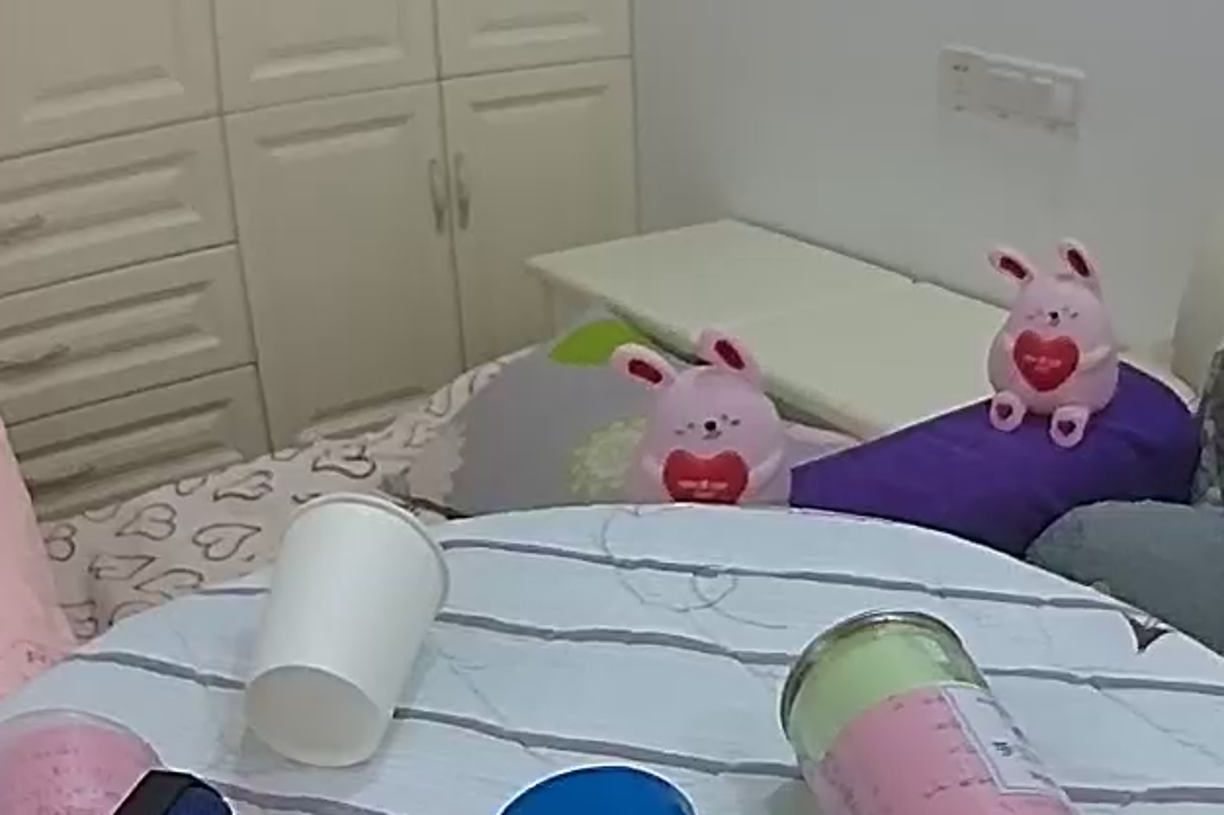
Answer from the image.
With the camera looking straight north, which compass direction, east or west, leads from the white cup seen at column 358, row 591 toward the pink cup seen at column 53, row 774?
west
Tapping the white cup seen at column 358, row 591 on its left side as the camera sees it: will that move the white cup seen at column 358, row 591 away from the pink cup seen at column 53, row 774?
yes
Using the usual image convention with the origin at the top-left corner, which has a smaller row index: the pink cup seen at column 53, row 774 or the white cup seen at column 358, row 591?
the white cup
